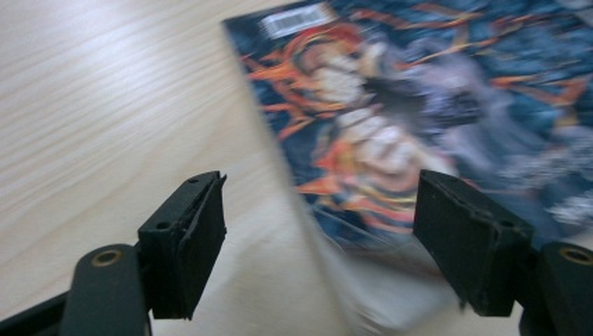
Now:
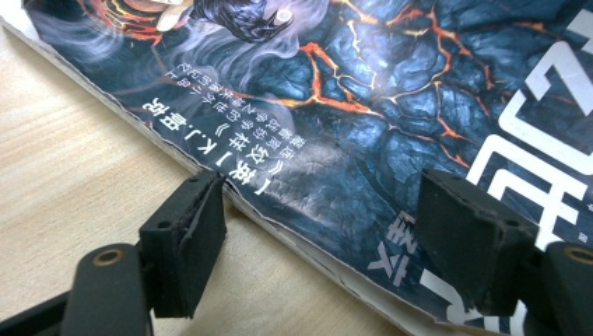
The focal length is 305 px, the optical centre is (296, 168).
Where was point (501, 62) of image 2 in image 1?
out of view
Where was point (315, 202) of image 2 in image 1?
hidden
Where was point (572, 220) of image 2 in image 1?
out of view
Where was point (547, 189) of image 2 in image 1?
out of view
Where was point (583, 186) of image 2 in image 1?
out of view
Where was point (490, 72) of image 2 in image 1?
out of view
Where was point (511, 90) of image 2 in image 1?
out of view
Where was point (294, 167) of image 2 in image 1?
hidden
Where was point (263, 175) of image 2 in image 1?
hidden
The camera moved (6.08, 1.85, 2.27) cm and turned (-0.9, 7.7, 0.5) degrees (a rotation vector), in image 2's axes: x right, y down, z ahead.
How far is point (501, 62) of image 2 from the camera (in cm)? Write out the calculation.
Same point in image 1: out of view, so can't triangulate
Depth ≈ 14.2 cm
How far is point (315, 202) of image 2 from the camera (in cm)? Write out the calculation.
Same point in image 1: hidden, so can't triangulate
Depth ≈ 9.3 cm
